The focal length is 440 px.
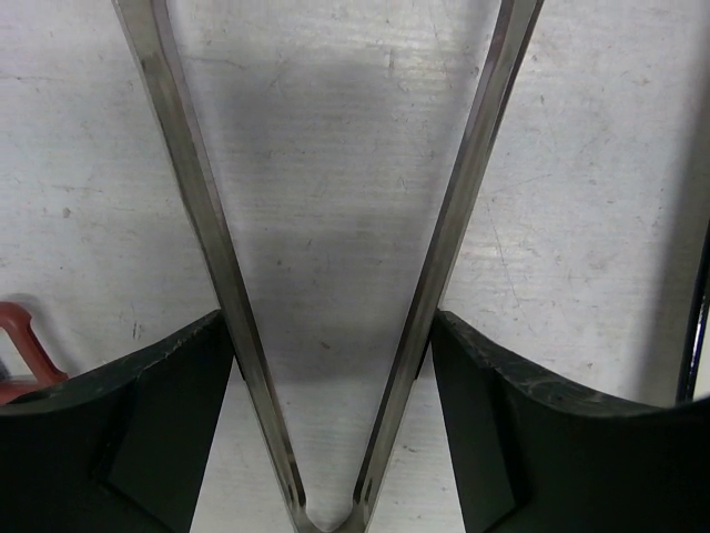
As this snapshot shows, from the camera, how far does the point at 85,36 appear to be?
4.77 inches

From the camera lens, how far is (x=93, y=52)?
0.402 ft

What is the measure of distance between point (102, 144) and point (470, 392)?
127 mm

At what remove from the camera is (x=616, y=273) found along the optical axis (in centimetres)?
14.6

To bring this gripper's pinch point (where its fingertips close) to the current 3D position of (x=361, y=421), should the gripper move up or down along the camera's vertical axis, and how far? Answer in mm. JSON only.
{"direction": "down", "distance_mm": 41}

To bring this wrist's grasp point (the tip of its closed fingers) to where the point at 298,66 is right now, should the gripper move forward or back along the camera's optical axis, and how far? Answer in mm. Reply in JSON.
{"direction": "back", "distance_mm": 25}

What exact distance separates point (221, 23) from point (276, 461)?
156 mm

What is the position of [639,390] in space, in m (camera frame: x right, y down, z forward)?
(0.111, 0.045, 0.163)

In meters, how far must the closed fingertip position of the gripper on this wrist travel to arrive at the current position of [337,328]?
0.006

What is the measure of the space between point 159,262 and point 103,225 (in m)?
0.021

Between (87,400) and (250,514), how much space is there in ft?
0.464

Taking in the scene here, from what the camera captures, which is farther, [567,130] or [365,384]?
[365,384]

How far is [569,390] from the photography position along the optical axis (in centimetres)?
8.0

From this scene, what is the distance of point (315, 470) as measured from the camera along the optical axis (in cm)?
17.7

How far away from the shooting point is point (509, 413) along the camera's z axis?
0.254 feet

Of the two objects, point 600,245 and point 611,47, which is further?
point 600,245

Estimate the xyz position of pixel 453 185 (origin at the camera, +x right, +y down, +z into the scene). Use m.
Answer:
(0.033, -0.026, 0.136)

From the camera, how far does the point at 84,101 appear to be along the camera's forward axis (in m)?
0.127

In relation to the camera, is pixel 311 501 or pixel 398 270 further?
pixel 311 501

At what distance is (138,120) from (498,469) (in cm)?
13.2

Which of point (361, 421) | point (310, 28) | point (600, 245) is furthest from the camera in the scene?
point (361, 421)

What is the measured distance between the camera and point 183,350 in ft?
0.353

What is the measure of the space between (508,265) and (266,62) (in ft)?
0.324

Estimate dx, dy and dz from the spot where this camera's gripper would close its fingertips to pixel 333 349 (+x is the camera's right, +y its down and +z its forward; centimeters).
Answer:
(0.1, 1.1, 0.7)

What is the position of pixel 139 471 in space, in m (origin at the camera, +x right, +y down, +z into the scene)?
(-0.041, 0.040, 0.085)

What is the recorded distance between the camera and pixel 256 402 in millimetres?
165

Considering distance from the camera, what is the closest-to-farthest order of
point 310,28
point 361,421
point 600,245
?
point 310,28, point 600,245, point 361,421
